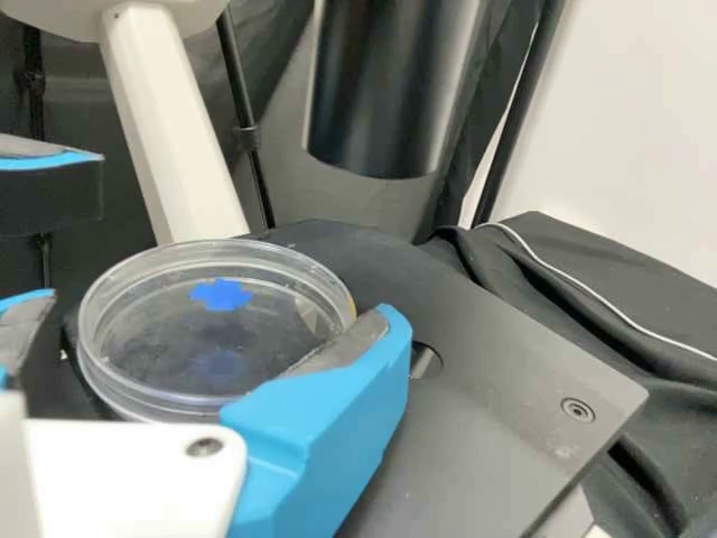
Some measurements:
Query: depth check: pixel <444, 297> vs the microscope stage at <510, 392>, which is farther
Use a full sentence.
Result: Comparing the microscope stage at <510, 392> and pixel <444, 297>, the more distant object is pixel <444, 297>.
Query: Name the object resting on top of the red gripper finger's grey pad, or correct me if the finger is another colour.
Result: The gripper finger isn't red; it is bright blue with a grey pad, and nothing is clearly resting on top of it.
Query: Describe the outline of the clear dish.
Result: The clear dish is round, with a shallow rim.
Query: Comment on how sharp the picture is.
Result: The picture is slightly soft and grainy, though the main objects are still easy to make out.
